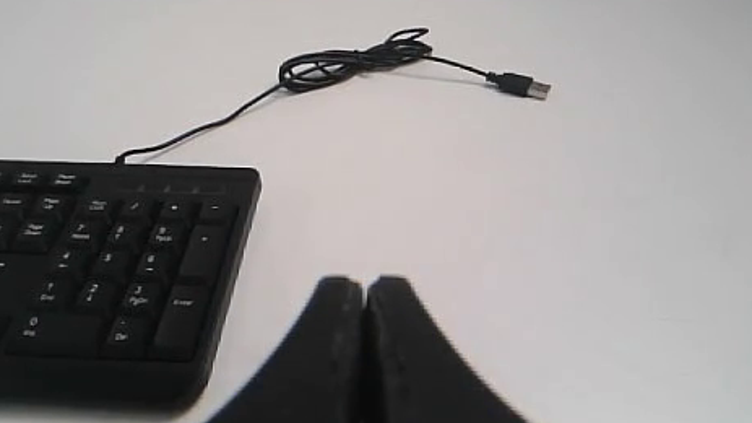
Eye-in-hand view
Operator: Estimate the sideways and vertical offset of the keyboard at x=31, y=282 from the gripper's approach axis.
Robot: left by 5.2 in, then down by 3.7 in
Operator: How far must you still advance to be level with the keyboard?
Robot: 7.7 in
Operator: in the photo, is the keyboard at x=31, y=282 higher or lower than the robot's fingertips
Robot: higher
